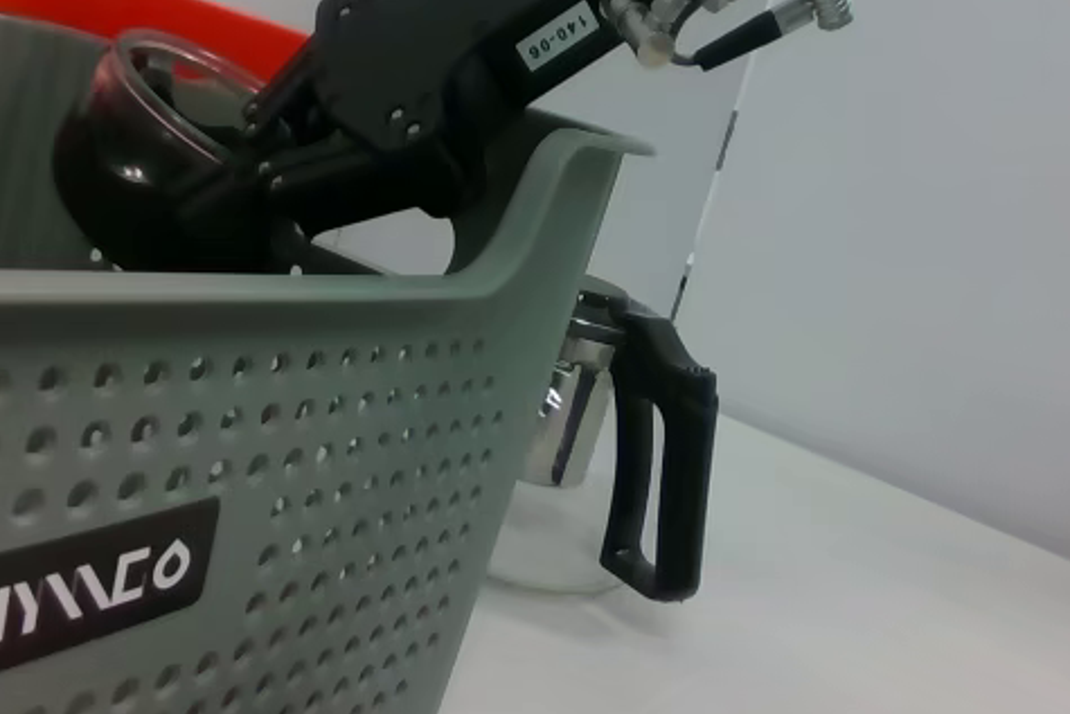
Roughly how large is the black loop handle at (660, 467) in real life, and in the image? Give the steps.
True size ≈ 10.8 cm
Opposite edges: (654, 597), (667, 321)
Size in pixels = √((667 − 654)² + (597 − 321)²) = 276 px
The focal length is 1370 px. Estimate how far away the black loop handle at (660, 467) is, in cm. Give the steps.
Depth = focal length × true size / size in pixels = 1370 × 10.8 / 276 = 53.6 cm
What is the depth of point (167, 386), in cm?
23.4
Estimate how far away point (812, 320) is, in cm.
93.6
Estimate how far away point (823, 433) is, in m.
0.935
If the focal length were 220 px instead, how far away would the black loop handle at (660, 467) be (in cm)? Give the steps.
Depth = focal length × true size / size in pixels = 220 × 10.8 / 276 = 8.6 cm
